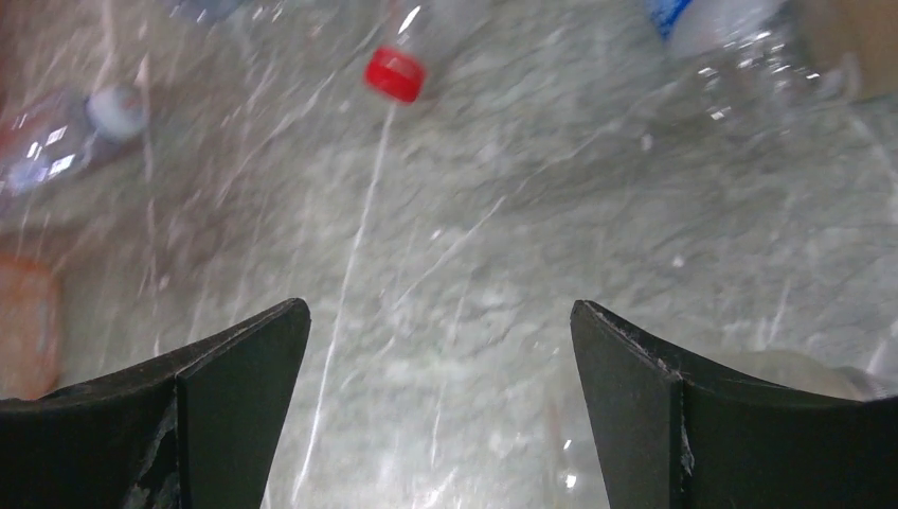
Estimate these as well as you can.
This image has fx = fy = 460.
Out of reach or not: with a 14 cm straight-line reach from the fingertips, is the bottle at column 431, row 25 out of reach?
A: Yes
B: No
A: Yes
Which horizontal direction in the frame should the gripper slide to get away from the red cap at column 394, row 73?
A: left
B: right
B: right
